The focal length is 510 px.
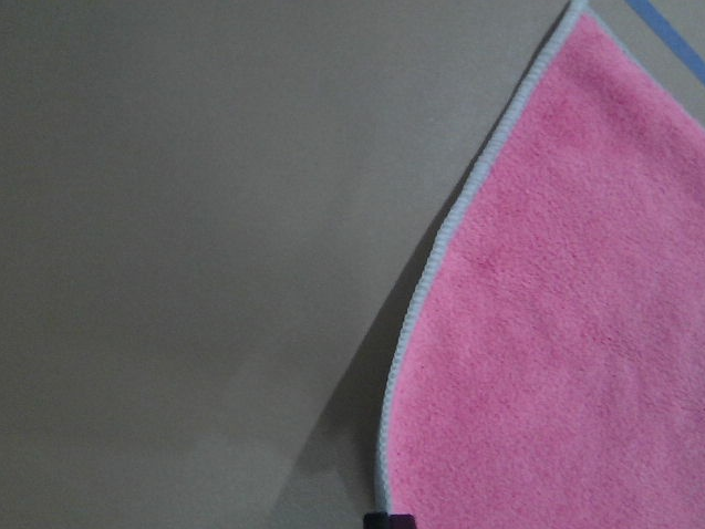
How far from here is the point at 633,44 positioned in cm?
24.0

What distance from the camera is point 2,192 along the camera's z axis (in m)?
0.16

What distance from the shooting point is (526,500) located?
0.21m

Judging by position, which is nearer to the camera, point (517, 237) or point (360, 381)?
point (360, 381)

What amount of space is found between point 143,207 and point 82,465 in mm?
85

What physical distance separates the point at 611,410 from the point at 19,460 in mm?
229

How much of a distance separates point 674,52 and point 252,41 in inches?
8.03

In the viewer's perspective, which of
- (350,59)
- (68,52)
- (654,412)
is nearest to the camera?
(68,52)

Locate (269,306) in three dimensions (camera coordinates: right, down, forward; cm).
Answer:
(-3.0, 1.5, 18.3)

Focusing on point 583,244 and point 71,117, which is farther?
point 583,244

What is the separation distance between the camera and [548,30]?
22.5cm

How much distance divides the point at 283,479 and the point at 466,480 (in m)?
0.07

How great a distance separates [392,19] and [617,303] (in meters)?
0.16

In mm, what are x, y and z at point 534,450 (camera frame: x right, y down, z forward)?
(76, 78, 214)

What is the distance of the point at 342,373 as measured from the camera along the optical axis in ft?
0.63

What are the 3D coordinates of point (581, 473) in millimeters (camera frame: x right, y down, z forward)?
(99, 90, 221)

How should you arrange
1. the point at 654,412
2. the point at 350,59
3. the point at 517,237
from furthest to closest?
the point at 654,412 → the point at 517,237 → the point at 350,59

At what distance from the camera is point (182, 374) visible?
17.3cm

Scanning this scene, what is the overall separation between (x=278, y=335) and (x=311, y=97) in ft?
0.29

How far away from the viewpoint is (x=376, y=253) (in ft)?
0.65

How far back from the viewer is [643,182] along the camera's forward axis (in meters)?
0.24

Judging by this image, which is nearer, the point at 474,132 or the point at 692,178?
the point at 474,132

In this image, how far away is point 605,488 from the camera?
225 mm
